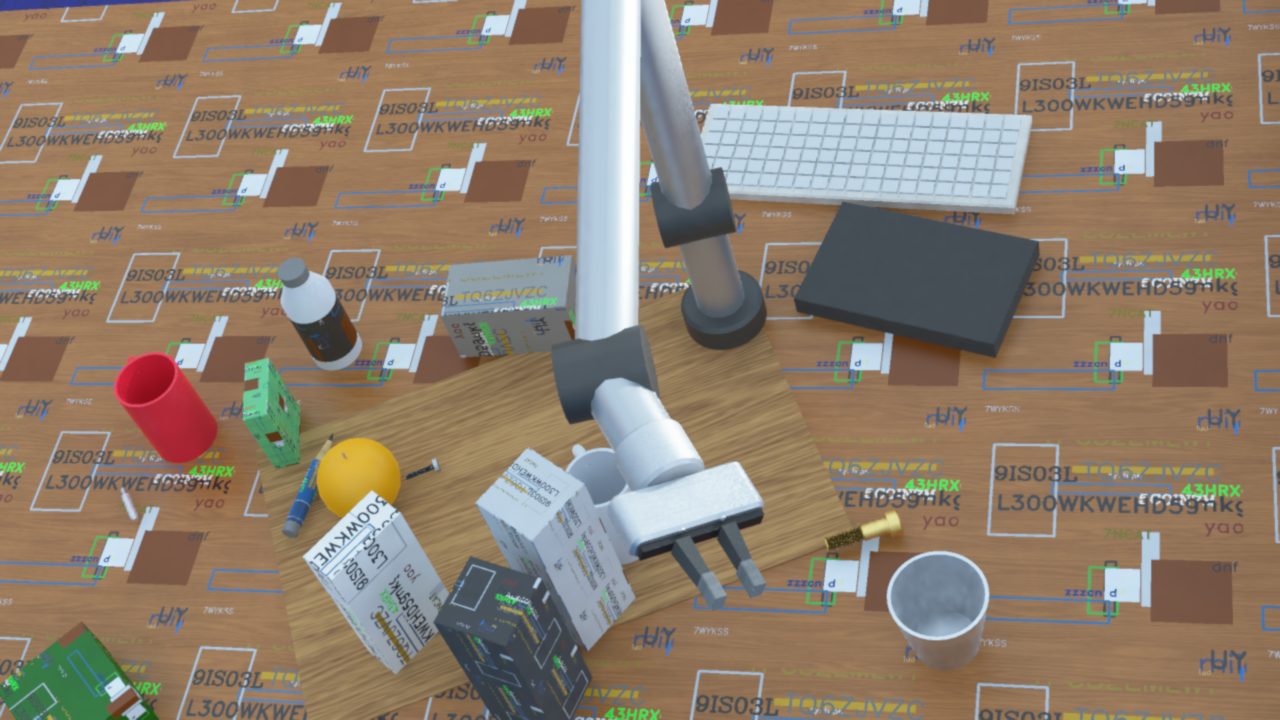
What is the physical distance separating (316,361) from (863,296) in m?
0.59

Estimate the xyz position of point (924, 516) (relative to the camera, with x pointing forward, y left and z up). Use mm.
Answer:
(1751, -265, -146)

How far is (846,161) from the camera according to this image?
2.01 metres

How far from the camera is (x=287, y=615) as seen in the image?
1.84m

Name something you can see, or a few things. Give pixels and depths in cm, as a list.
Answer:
- box (513, 644): 156.2 cm
- marker (305, 495): 190.3 cm

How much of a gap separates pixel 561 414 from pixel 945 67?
59.3 centimetres

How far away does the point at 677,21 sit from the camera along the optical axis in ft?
7.31

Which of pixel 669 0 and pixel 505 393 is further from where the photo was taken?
pixel 669 0

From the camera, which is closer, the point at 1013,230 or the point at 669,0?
the point at 1013,230

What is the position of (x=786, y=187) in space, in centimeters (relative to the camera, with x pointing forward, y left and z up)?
(201.3, -15.7, 18.5)

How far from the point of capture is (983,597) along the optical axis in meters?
1.61

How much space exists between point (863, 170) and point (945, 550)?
469 millimetres

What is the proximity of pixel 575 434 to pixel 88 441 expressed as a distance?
0.55 metres

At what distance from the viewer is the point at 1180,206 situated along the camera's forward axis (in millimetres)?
1901

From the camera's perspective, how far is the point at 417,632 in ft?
5.79

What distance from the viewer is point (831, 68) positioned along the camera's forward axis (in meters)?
2.13

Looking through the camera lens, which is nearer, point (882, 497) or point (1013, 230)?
point (882, 497)

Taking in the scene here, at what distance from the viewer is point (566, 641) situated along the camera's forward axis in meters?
1.65
